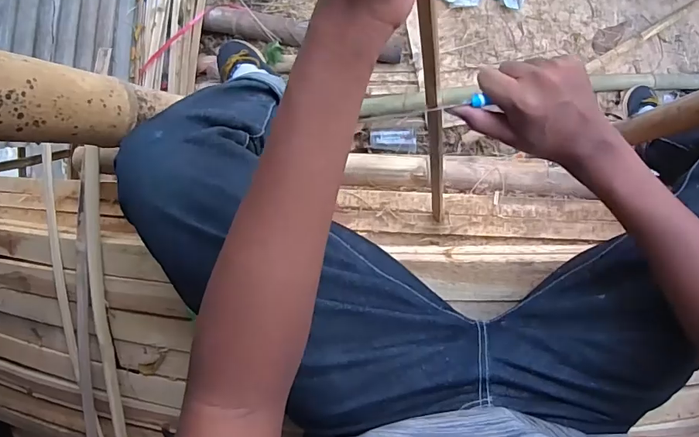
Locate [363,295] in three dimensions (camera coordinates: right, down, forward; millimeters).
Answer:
(13, 72, 436)

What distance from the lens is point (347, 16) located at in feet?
0.711

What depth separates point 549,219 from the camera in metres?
0.608

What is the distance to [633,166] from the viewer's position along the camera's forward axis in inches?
13.03

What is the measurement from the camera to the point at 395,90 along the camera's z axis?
4.201ft

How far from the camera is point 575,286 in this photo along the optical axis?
42.5cm

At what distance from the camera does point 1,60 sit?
30.3cm

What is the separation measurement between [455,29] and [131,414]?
1.231m

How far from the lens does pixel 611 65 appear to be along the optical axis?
1200 millimetres

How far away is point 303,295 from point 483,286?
30.8cm

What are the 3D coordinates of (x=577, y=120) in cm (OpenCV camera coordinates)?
(17.7, -7.5, 33.4)

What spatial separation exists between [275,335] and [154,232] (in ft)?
0.583

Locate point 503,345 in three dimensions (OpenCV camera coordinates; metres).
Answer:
(0.150, 0.126, 0.440)

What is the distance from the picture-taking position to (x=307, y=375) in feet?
1.435

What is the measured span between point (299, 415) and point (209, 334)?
226 millimetres

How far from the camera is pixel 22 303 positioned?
0.697 meters
